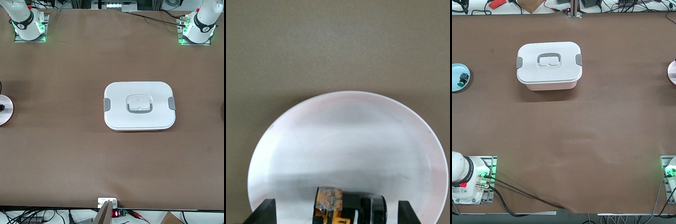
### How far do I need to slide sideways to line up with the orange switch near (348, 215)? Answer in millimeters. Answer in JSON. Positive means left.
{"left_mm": -7}

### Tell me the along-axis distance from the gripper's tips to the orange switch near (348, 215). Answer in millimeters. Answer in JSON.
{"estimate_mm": 17}

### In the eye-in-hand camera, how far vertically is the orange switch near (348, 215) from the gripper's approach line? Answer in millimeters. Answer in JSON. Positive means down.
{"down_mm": 18}

